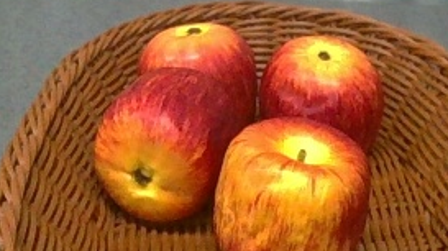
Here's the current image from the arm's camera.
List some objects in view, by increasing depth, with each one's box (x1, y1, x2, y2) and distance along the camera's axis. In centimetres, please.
1. red apple: [94, 67, 245, 223], 29.6 cm
2. red apple: [259, 34, 384, 151], 34.1 cm
3. red apple: [139, 23, 258, 123], 35.5 cm

